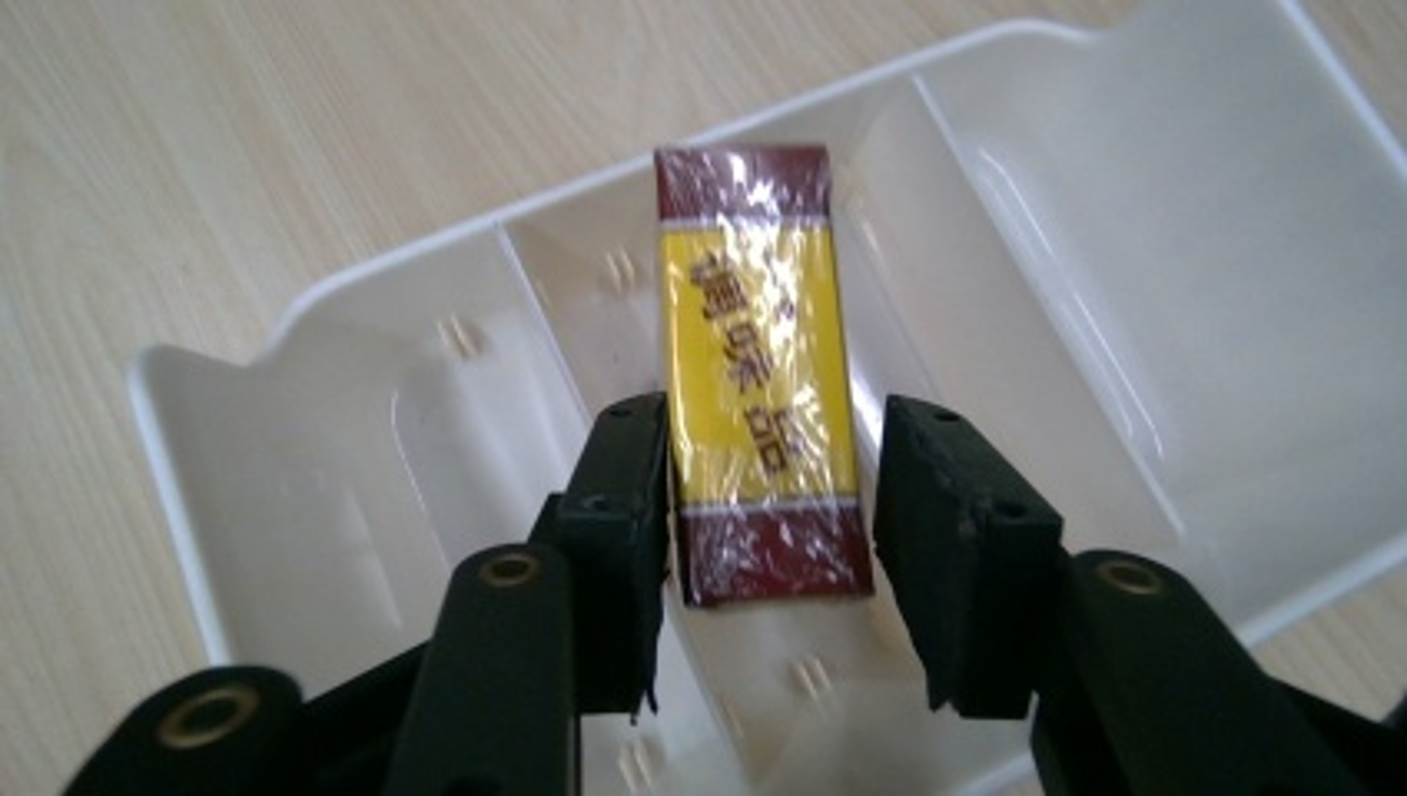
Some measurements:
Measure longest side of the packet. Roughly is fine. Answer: around 58 millimetres
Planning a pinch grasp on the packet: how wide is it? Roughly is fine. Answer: around 23 millimetres
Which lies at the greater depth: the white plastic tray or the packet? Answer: the white plastic tray
